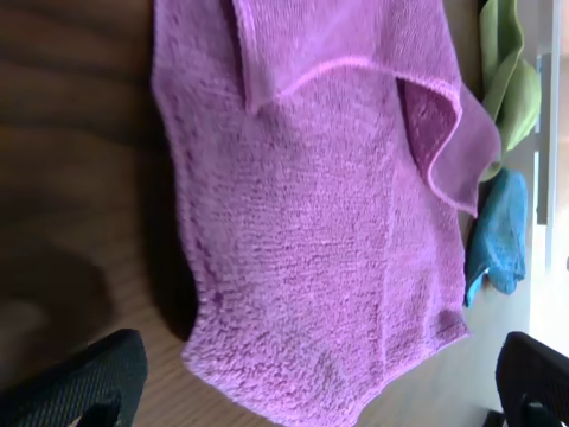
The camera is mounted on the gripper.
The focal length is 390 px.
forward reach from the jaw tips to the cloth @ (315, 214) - 87 millimeters
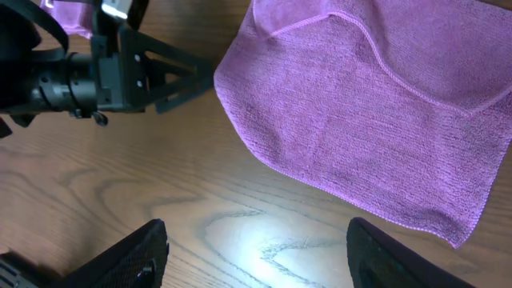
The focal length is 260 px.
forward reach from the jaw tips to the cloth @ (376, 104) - 179 millimeters
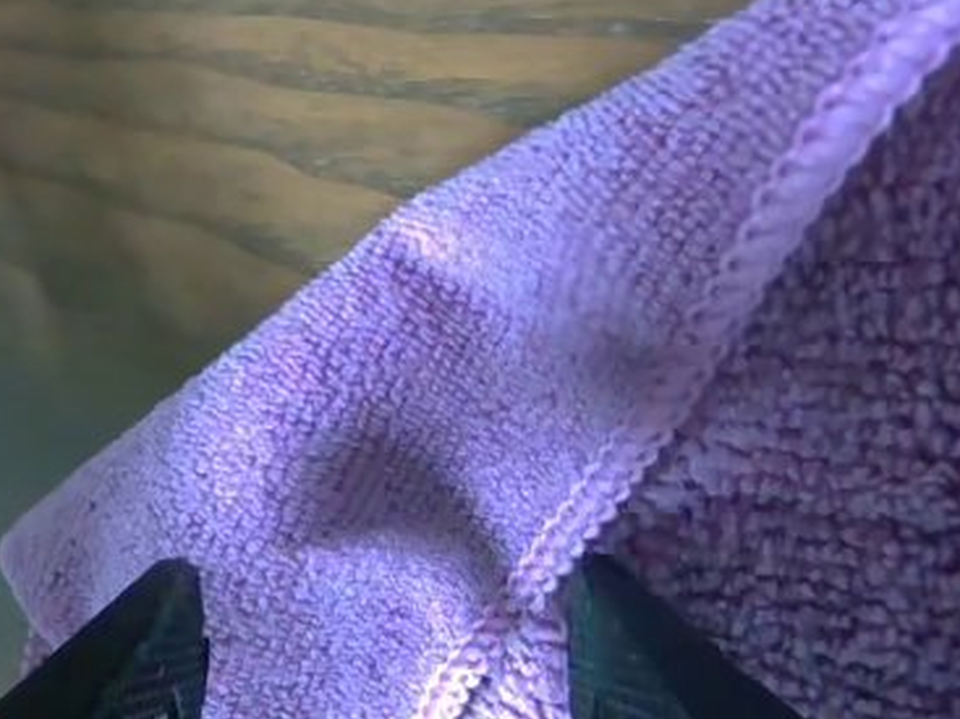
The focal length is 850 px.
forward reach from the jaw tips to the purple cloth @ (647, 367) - 12 millimeters
